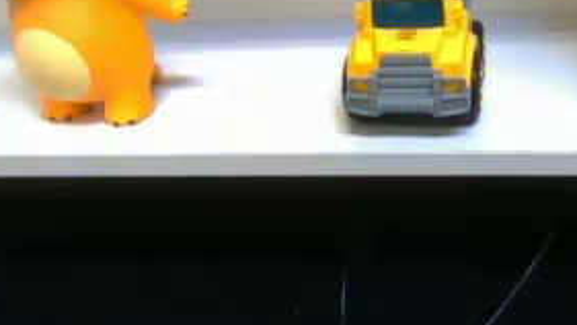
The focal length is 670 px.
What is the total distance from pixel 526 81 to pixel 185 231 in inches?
8.94

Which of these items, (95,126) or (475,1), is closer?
(95,126)

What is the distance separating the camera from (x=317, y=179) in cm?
46.3

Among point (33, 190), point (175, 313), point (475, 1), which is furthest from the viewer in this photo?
point (33, 190)

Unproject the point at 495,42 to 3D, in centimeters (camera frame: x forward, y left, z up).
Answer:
(40.1, -12.7, 7.4)

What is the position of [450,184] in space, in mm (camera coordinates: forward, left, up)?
(439, -110, -14)

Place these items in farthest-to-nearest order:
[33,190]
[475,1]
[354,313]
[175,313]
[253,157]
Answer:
[33,190] → [475,1] → [175,313] → [354,313] → [253,157]

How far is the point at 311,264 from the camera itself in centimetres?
38.5

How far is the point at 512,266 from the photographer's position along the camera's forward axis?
0.35 m

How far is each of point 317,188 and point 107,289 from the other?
14.8 cm

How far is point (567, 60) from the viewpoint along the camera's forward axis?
1.199ft

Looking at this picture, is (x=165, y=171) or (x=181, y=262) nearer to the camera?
(x=165, y=171)

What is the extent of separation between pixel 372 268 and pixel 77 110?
0.586 ft

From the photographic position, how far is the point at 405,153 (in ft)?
0.98

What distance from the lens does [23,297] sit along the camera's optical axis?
39.7 cm

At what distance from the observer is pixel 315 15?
1.577 ft

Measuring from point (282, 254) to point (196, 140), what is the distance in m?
0.10

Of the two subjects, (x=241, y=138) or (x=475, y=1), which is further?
(x=475, y=1)

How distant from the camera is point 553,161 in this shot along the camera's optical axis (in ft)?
0.92

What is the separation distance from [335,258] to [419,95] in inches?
5.14

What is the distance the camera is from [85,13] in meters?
0.33

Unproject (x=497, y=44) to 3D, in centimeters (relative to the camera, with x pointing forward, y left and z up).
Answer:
(40.0, -12.8, 7.2)

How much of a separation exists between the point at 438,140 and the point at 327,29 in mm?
180
